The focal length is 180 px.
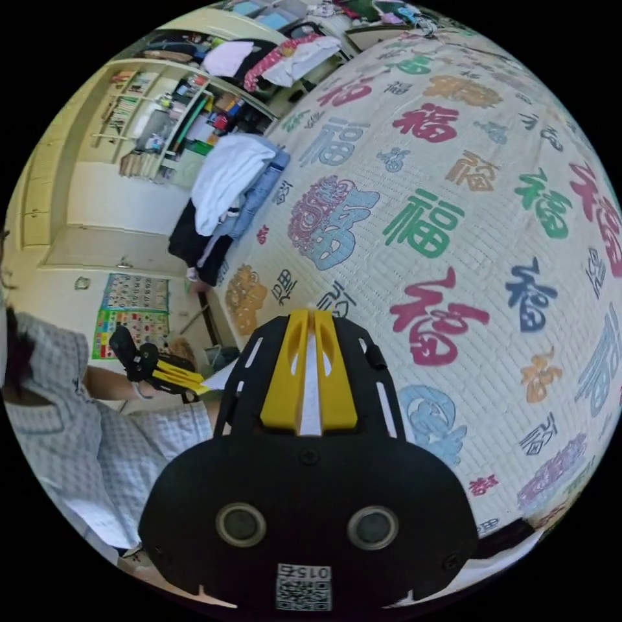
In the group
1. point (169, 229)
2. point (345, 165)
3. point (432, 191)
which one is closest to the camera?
point (432, 191)

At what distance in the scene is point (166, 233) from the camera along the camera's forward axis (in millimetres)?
1673

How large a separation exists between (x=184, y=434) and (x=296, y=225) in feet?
1.593

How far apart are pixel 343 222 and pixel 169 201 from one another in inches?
88.96

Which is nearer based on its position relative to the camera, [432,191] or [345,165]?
[432,191]

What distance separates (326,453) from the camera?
0.045 metres

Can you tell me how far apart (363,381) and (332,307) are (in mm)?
177

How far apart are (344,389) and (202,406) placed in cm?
43.9

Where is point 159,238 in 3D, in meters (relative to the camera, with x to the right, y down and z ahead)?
(-1.806, -0.935, 1.615)

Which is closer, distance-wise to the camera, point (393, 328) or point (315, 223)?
point (393, 328)

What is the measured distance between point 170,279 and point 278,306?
5.569 ft

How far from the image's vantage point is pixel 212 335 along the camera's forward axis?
4.368 feet

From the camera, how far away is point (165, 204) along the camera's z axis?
1386mm

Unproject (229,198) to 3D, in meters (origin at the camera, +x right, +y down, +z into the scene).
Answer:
(-0.150, -0.217, 0.276)

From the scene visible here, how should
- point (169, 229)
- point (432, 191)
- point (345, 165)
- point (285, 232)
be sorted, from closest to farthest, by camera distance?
point (432, 191)
point (345, 165)
point (285, 232)
point (169, 229)

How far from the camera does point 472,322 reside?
0.139 metres

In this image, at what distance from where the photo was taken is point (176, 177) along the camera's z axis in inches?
40.46

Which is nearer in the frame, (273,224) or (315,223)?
(315,223)

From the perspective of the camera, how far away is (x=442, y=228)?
0.153 metres

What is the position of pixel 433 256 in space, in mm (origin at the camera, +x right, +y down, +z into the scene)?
(131, -64, 163)

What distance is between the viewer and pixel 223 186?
0.855 feet

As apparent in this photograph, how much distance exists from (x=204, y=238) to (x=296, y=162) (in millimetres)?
286

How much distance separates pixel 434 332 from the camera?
164 mm
